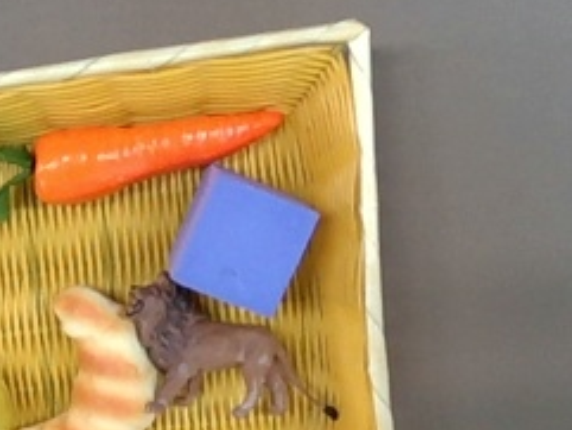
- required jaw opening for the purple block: 6 cm.
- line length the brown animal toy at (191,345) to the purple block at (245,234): 8 cm.
